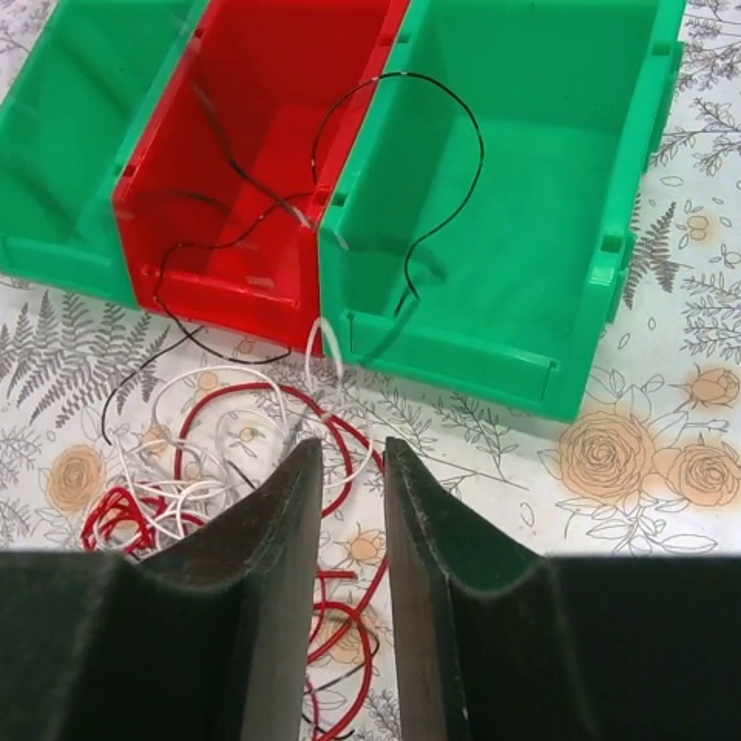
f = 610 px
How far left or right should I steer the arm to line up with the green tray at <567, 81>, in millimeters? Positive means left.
-106

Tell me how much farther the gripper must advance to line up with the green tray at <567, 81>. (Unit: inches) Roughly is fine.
9

